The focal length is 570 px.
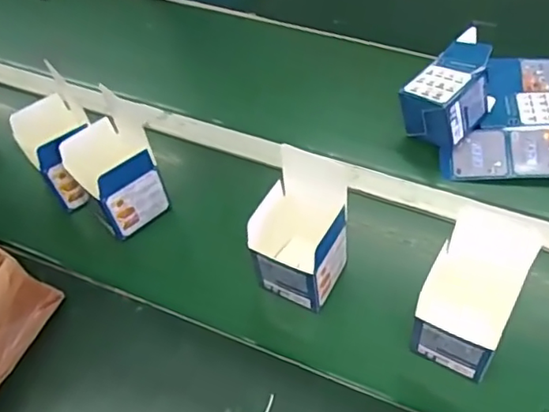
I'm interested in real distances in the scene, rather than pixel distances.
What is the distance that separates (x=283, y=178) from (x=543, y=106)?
0.40 m

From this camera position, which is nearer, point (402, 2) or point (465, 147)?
point (465, 147)

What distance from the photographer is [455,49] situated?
784 millimetres

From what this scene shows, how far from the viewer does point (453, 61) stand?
763 mm

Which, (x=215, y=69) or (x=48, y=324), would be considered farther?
(x=215, y=69)

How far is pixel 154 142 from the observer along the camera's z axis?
0.80m

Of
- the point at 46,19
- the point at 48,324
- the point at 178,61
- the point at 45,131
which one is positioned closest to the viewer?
the point at 48,324

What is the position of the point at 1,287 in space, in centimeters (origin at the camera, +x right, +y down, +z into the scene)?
(-27.9, 8.3, 61.4)

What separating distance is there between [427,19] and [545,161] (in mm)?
358

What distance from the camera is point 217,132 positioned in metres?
0.88

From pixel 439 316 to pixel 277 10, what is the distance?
69.3cm

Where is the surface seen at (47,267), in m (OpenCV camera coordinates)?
(-0.285, 0.076, 0.751)

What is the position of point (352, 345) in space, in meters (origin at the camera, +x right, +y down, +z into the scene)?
(0.100, 0.175, 0.727)

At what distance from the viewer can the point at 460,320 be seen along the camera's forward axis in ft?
1.79

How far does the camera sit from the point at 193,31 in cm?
136.4

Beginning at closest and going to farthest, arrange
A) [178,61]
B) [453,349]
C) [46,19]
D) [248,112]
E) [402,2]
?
[453,349] → [402,2] → [46,19] → [178,61] → [248,112]

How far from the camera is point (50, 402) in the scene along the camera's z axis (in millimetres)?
678

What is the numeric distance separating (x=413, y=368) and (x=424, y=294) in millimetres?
175

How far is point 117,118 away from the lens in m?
0.75

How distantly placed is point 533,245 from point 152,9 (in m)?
1.03

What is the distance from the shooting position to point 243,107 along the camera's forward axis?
1583 mm

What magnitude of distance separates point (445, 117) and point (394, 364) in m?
0.32

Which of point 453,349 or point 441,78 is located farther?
point 441,78
